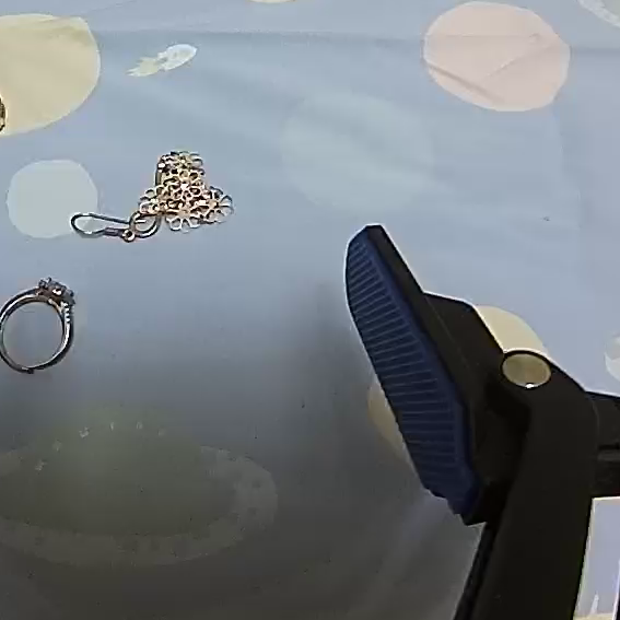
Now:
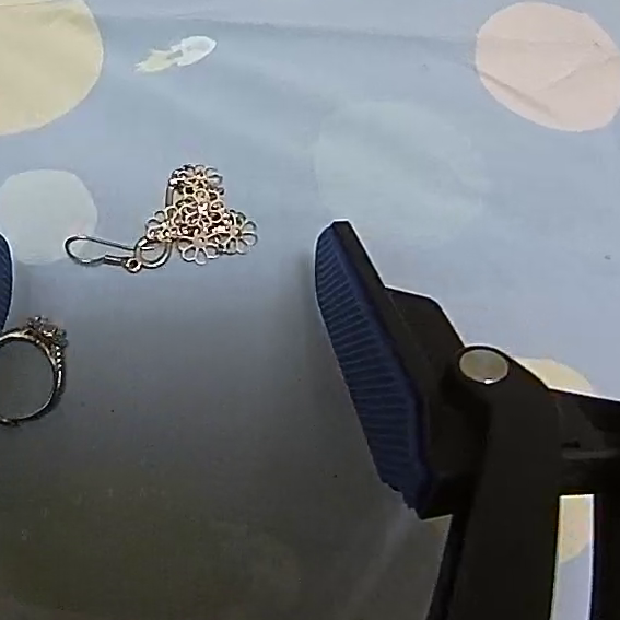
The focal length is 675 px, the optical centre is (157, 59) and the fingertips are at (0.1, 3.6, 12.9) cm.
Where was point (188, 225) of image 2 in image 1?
[174, 200]
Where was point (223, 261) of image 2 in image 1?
[204, 229]
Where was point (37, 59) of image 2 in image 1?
[44, 69]
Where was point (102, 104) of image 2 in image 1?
[100, 105]
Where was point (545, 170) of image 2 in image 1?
[487, 146]
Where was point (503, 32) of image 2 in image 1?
[451, 29]
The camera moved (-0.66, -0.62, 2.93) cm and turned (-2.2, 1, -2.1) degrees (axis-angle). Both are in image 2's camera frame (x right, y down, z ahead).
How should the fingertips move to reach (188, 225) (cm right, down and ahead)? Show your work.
Match in image 1: (174, 200)
Lens distortion: small
Without the rotation = (174, 200) rotated by (2.2, -1, 2.1) degrees = (157, 173)
Shift in y = 173 - 225 = -52 px
Pixels from centre = 173 - 59 = 114 px
Depth = (focal length * move down - pixels from centre * move ahead) / shift = (675 * (-0.62) - 114 * 2.93) / (-52) = (-418.5 - 334.02) / (-52) = -752.52 / (-52) = 14.5 cm
Right of the camera = (x - centre x) * depth / focal length = (188 - 157) * 14.5 / 675 = 0.7 cm
Down from the camera = (y - centre y) * depth / focal length = (225 - 59) * 14.5 / 675 = 3.6 cm
Offset = (right, down, depth) - fingertips = (0.7, 3.6, 14.5) - (0.1, 3.6, 12.9) = (0.6, 0.0, 1.6) cm
Would the fingertips close on that exact spot? no
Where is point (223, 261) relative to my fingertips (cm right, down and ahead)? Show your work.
Match in image 1: (204, 229)
Lens distortion: small
Without the rotation = (204, 229) rotated by (2.2, -1, 2.1) degrees = (186, 203)
Shift in y = 203 - 261 = -58 px
Pixels from centre = 203 - 59 = 144 px
Depth = (focal length * move down - pixels from centre * move ahead) / shift = (675 * (-0.62) - 144 * 2.93) / (-58) = (-418.5 - 421.92) / (-58) = -840.42 / (-58) = 14.5 cm
Right of the camera: about 1.5 cm
Down from the camera: about 4.5 cm
Offset = (right, down, depth) - fingertips = (1.5, 4.5, 14.5) - (0.1, 3.6, 12.9) = (1.4, 0.9, 1.6) cm
Would the fingertips close on that exact spot? maybe
